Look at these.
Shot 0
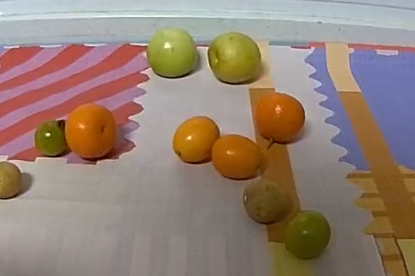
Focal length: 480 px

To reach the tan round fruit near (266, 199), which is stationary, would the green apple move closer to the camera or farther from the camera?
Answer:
Closer
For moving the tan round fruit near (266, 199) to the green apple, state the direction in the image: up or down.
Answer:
Up
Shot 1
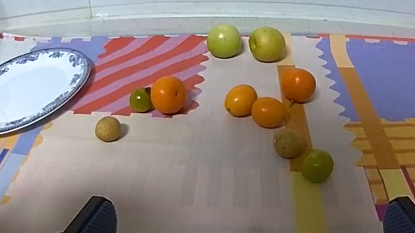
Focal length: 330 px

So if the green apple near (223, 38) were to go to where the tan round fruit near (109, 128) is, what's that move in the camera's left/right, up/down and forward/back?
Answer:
106 mm left / 116 mm down / 136 mm back
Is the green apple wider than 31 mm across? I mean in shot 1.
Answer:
Yep
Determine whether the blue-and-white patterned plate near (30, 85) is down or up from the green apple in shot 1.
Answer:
Down
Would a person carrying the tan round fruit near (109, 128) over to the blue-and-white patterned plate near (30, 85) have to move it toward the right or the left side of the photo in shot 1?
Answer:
Left
